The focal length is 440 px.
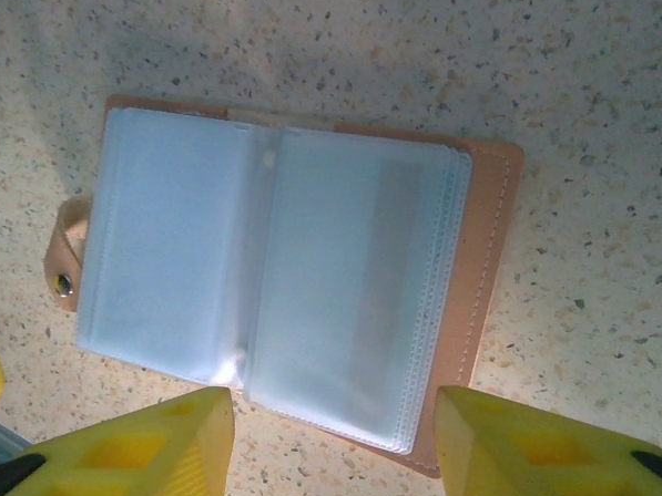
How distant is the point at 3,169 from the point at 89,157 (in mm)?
61

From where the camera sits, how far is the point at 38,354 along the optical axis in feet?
0.698

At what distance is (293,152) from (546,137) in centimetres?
7.5

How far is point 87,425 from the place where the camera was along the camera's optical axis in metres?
0.203

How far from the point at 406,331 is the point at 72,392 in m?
0.170

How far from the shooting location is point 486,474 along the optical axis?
0.212 ft

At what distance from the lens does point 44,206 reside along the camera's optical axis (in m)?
0.203

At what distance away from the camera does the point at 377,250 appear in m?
0.132

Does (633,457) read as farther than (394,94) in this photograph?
No

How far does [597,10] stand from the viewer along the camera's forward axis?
0.380ft

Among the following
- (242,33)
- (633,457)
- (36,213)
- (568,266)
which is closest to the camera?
(633,457)

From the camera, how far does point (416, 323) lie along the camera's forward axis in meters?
0.130

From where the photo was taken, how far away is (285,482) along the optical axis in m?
0.164

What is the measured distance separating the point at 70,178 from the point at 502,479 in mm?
207

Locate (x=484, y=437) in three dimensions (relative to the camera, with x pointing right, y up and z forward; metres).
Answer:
(0.024, -0.030, 0.067)

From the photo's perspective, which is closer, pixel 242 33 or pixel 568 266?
pixel 568 266

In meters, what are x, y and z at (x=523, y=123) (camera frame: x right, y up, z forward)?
(0.055, 0.036, 0.125)

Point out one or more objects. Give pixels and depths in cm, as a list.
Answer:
- card holder (293, 271): 14.3 cm
